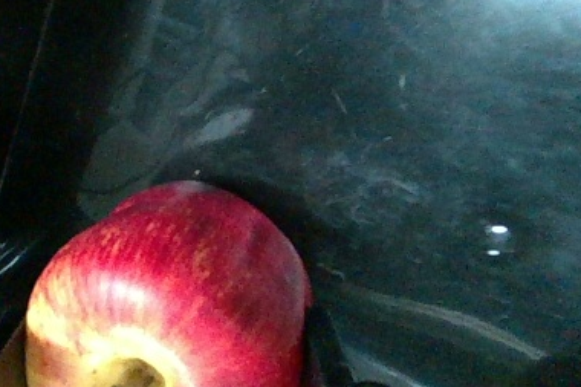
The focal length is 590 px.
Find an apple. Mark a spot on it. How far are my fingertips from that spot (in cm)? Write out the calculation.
Where the fingertips would meet: pixel (166, 351), depth: about 16.4 cm
Apple: pixel (164, 351), depth: about 12.3 cm
Ahead = object depth - fingertip depth = 12.3 - 16.4 = -4.1 cm
Right of the fingertips: about 0.2 cm
Down from the fingertips: about -1.6 cm
Distance = sqrt(ahead^2 + right^2 + down^2) = sqrt((-4.1)^2 + 0.2^2 + (-1.6)^2) = 4.4 cm
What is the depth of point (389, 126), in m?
0.17
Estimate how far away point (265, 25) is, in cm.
16.8
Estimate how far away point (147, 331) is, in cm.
12.3
